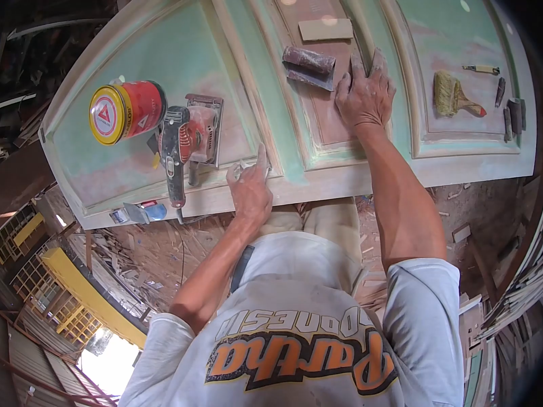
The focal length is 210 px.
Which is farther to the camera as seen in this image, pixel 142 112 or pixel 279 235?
pixel 279 235

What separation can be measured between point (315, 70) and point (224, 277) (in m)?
0.467

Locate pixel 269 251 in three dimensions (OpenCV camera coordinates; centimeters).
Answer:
(-0.3, 12.3, 53.1)

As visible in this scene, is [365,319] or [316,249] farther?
[316,249]

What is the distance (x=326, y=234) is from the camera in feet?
1.896

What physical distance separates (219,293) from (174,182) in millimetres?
255

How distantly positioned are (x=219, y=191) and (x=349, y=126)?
38.1cm

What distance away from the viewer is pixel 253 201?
0.432m

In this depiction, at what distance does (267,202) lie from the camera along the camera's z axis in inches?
17.64

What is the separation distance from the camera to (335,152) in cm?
47.1

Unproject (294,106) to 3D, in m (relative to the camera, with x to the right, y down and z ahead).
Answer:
(0.052, -0.207, 0.410)

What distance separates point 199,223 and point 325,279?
1.458m

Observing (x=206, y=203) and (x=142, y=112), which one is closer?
(x=142, y=112)

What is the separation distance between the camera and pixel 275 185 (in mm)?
543

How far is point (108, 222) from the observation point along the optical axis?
0.781 m

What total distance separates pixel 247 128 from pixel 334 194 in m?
0.267

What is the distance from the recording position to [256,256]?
53.3 cm

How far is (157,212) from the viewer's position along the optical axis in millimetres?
672

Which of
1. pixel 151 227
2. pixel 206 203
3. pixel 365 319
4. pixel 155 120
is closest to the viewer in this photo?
pixel 365 319

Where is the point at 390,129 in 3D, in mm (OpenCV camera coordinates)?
(268, -165, 391)

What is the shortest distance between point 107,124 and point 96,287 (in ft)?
8.310

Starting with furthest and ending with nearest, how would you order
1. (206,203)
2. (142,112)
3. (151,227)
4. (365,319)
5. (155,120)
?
(151,227), (206,203), (155,120), (142,112), (365,319)

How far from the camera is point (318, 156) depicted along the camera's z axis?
48.3 cm
